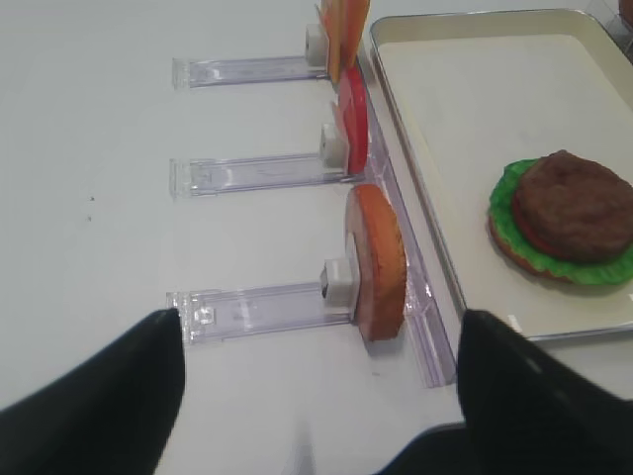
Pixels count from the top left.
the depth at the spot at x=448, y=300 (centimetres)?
about 35cm
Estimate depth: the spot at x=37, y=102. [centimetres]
about 45cm
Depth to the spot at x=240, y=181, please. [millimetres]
about 406mm
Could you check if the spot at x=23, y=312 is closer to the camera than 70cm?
yes
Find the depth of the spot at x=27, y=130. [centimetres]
about 43cm
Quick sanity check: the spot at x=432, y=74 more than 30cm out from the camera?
yes
